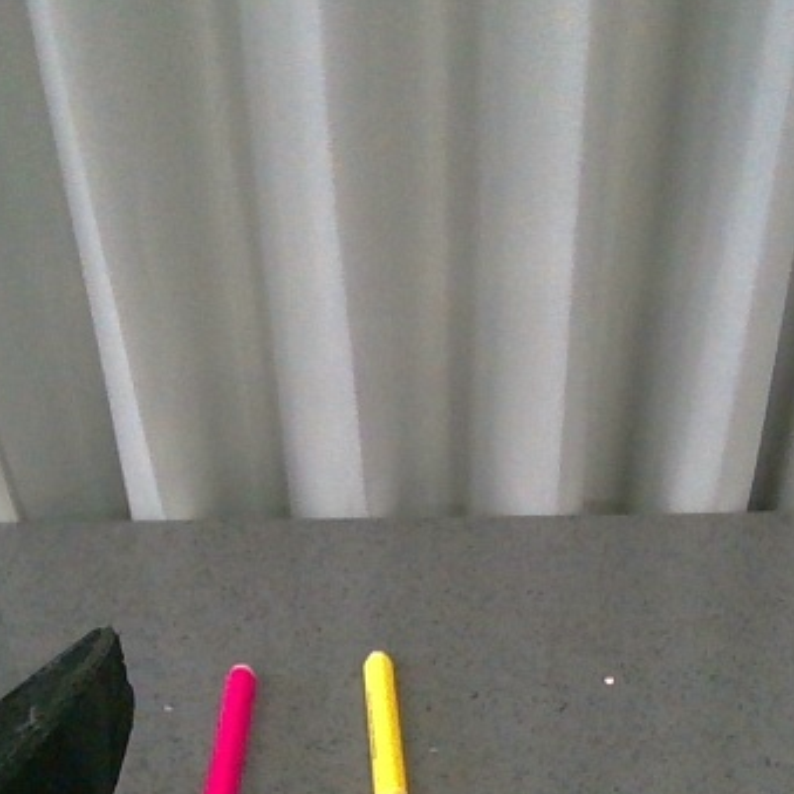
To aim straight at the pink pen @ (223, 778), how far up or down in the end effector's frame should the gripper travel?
Down 0.285 m.
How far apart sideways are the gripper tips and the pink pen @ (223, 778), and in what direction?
Left 0.102 m.
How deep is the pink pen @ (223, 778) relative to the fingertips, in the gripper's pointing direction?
0.227 m.
